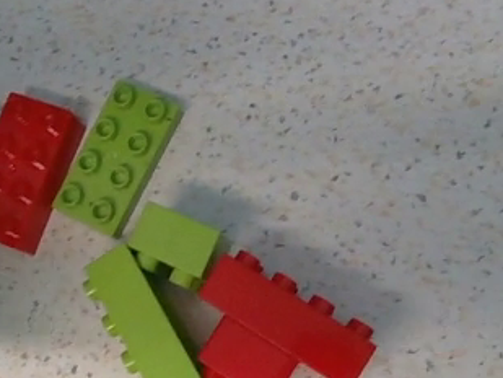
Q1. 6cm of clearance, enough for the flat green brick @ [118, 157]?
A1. Yep

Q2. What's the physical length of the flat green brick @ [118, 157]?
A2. 6cm

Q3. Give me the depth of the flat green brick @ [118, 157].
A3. 27cm

